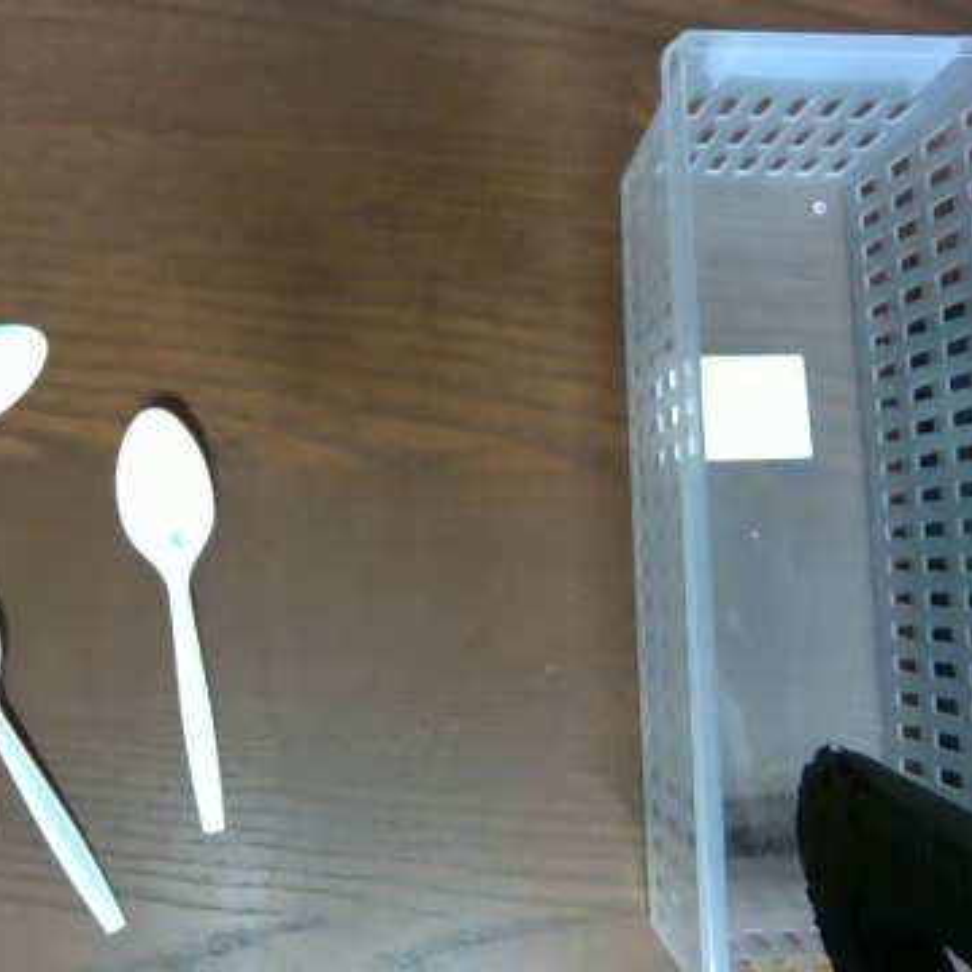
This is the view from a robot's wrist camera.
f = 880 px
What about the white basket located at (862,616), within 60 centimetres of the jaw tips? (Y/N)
Y
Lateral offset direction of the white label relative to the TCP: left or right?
right
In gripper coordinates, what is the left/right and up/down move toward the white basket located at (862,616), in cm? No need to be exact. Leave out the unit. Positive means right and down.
20, 14
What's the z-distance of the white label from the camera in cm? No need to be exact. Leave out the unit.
38
